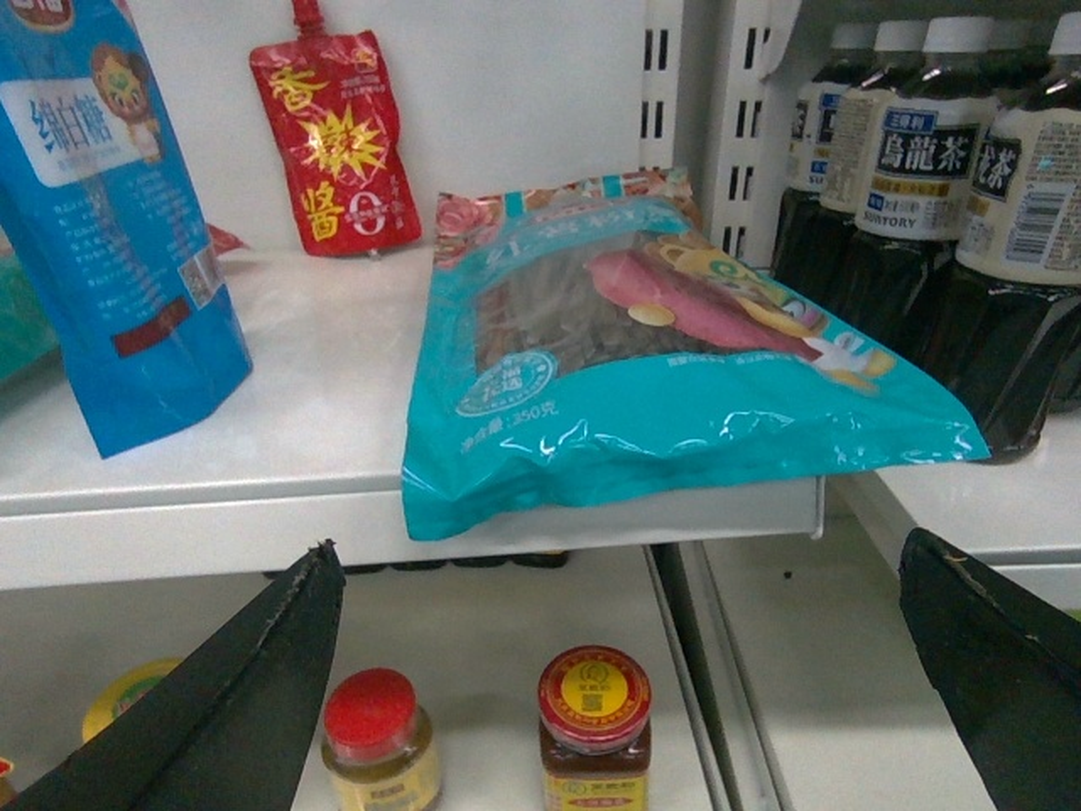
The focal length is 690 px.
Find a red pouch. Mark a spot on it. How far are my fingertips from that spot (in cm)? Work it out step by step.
Where the fingertips would meet: at (619, 574), depth ≈ 10.0 cm
Red pouch: at (338, 146), depth ≈ 49.5 cm
Forward = object depth − fingertip depth = 49.5 − 10.0 = 39.5 cm
Right of the fingertips ≈ -17.0 cm
Down from the fingertips ≈ -22.3 cm
Distance = √(forward² + right² + down²) = √(39.5² + (-17.0)² + (-22.3)²) = 48.4 cm
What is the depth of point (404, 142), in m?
0.517
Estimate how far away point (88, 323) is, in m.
0.258
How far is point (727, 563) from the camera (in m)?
0.671
